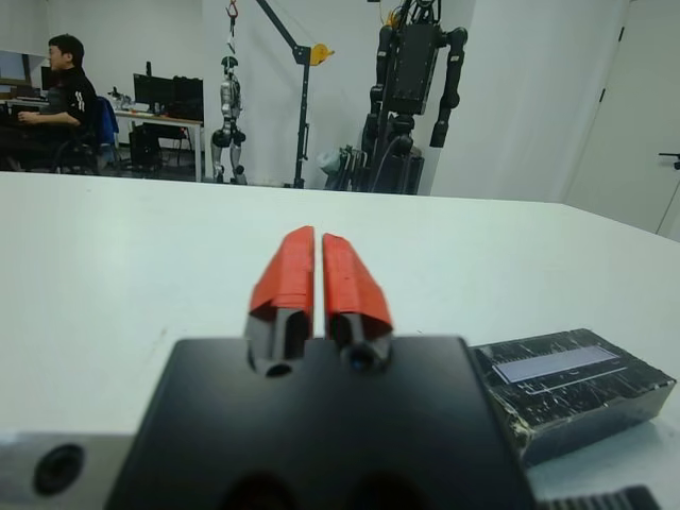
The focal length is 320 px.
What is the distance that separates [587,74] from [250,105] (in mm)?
2571

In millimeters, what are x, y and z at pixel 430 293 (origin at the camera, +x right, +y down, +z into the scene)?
(107, 25, 313)

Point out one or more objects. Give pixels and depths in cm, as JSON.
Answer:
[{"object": "lid", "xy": [568, 374], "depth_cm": 16.6}]

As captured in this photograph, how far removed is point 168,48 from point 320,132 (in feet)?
6.555

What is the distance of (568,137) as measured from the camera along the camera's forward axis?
7.900 ft

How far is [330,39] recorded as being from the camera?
263.9 centimetres

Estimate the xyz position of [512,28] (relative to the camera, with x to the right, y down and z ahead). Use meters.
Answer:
(1.295, -1.627, 2.121)

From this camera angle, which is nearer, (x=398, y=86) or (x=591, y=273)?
(x=591, y=273)

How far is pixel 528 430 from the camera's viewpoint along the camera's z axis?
0.133m

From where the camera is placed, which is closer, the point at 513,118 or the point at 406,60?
the point at 406,60

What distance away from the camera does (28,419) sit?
0.143m

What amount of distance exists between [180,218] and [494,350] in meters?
0.436

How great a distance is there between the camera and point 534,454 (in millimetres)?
140

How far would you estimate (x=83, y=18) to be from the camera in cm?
322.5

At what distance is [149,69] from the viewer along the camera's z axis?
3394 mm

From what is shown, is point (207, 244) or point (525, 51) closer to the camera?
point (207, 244)

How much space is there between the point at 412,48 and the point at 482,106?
3.355ft

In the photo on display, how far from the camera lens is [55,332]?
20.4cm
